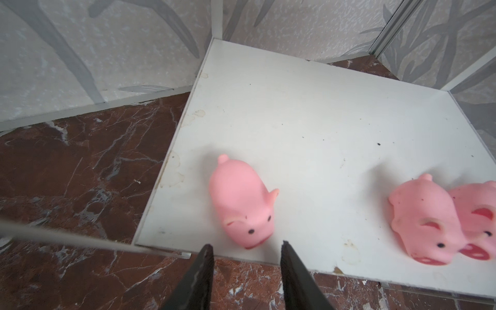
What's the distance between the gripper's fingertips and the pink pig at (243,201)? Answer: Distance is 2.9 cm.
